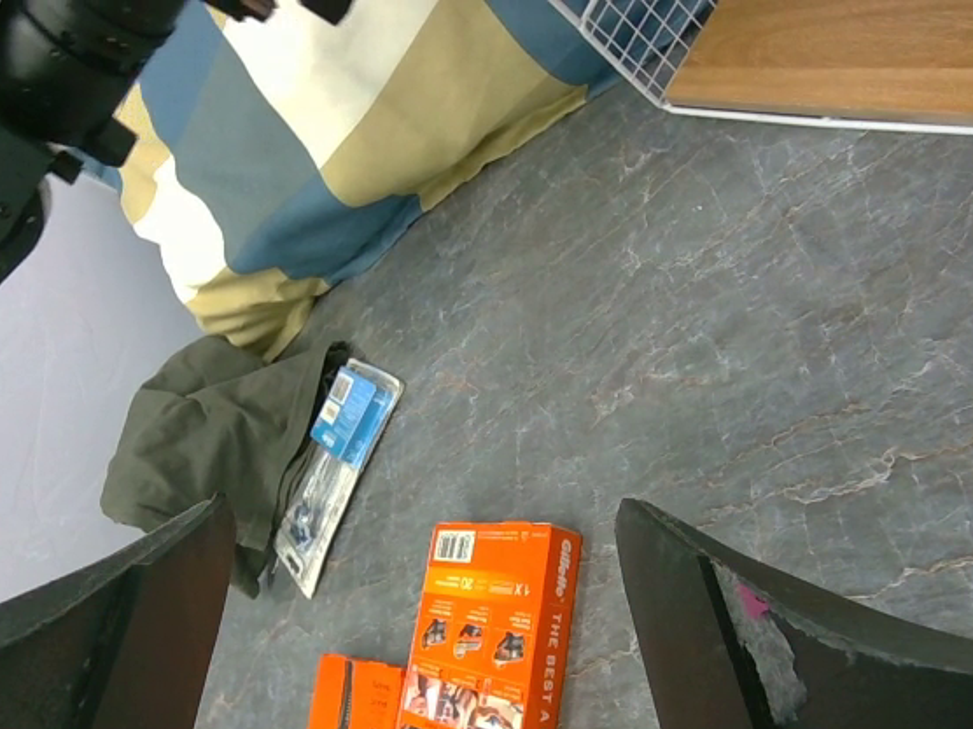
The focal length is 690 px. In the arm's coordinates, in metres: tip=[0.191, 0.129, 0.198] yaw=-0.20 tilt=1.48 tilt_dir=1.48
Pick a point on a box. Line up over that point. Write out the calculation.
Box: at (480, 700)
Spot straight below the gripper: (835, 641)
Error right in the image ≈ -0.166 m
Error up in the image ≈ 0.001 m
Image right, in the arm's axes = (cos(yaw), sin(yaw)) = (cos(-0.20), sin(-0.20)) = (0.980, -0.199)
Image up, in the arm's axes = (-sin(yaw), cos(yaw)) = (0.199, 0.980)
Move = error right × image right + error up × image up = -0.166 × (0.980, -0.199) + 0.001 × (0.199, 0.980) = (-0.162, 0.034) m
Goal = tip + move = (0.191, 0.129) + (-0.162, 0.034) = (0.029, 0.163) m
Length of the move = √((-0.162)² + 0.034²) = 0.166 m
Already lined up (within 0.02 m)? 0.166 ≥ 0.02, so no
